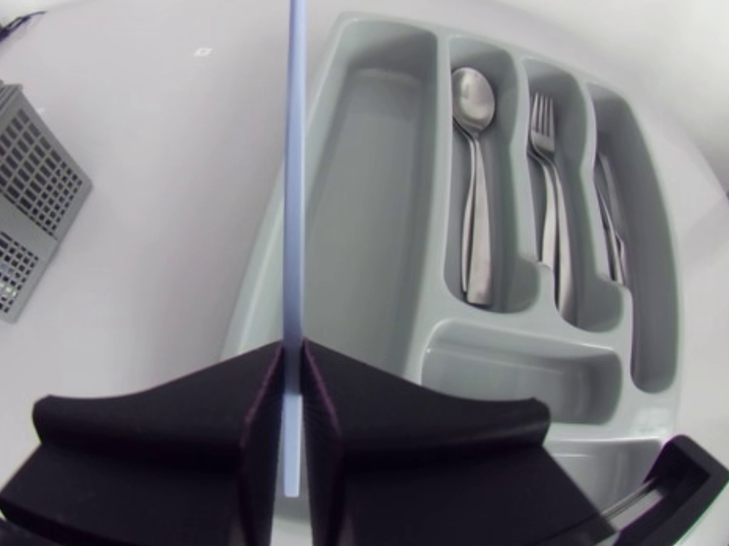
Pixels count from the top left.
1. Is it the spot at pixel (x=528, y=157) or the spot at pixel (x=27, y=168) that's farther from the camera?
The spot at pixel (x=528, y=157) lies farther out.
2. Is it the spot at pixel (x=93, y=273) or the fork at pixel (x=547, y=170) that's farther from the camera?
The fork at pixel (x=547, y=170) lies farther out.
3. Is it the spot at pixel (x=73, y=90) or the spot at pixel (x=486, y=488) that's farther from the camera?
The spot at pixel (x=73, y=90) lies farther out.
